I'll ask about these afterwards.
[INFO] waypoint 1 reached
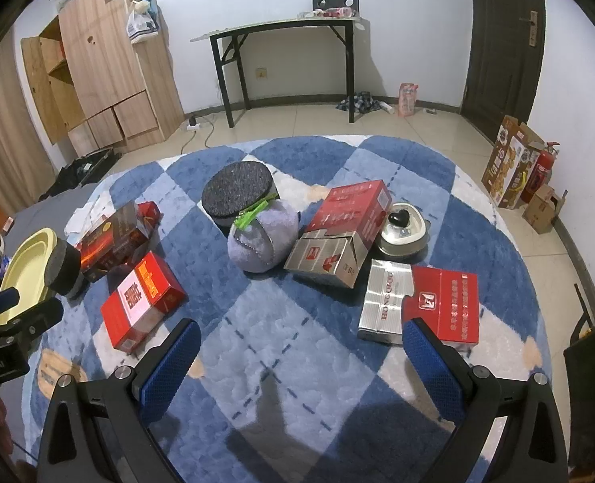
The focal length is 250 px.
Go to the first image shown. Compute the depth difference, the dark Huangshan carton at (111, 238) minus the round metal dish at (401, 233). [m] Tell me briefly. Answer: 0.027 m farther.
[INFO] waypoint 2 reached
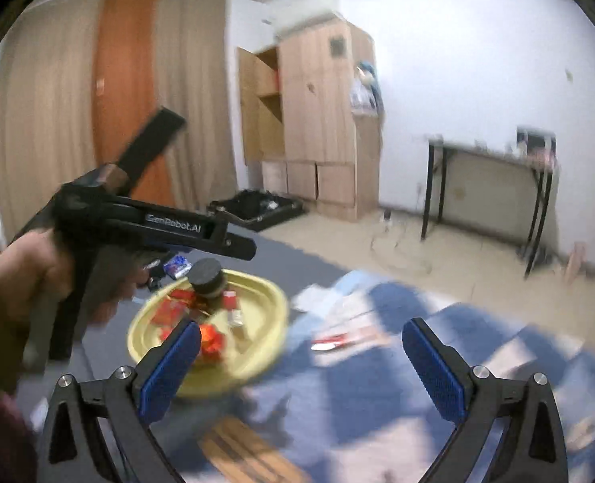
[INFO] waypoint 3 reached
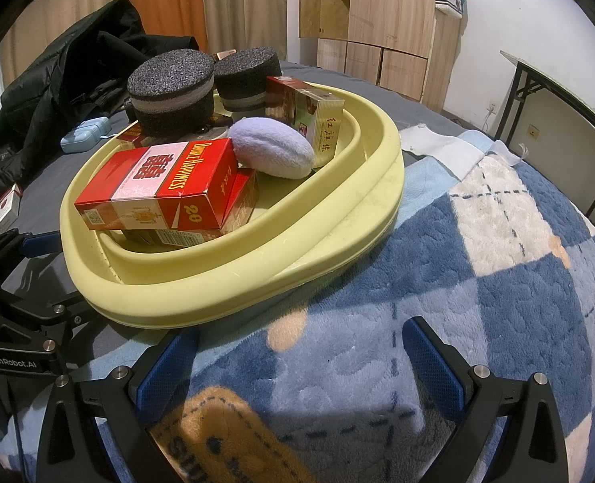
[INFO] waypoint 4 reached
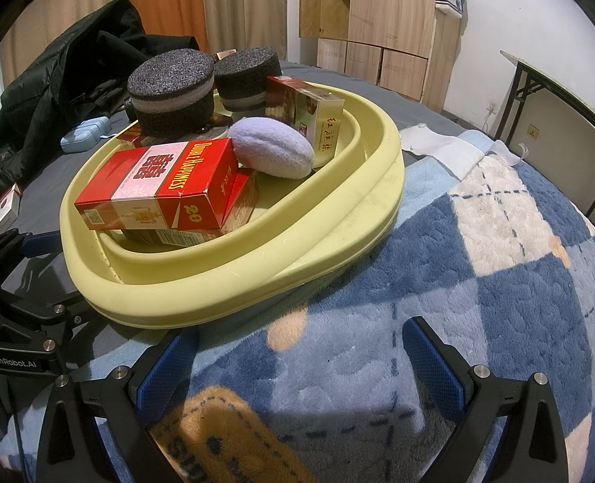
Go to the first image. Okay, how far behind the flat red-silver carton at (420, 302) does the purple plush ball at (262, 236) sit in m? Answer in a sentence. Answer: I'd say 0.032 m.
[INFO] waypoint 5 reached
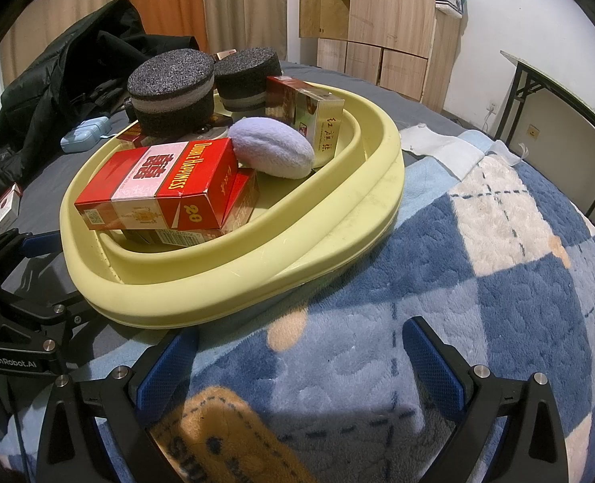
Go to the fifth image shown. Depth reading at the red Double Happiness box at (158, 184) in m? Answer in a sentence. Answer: Its depth is about 0.099 m.
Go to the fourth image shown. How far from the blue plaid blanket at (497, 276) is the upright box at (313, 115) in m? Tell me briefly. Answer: 0.151 m
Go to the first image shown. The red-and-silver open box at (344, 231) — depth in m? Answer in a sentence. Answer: Its depth is about 0.164 m.
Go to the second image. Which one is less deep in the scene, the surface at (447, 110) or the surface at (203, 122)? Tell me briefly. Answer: The surface at (447, 110).
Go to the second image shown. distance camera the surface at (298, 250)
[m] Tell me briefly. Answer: Somewhere near 0.603 m.
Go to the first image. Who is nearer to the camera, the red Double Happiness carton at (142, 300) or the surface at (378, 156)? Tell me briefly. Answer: The red Double Happiness carton at (142, 300), I think.
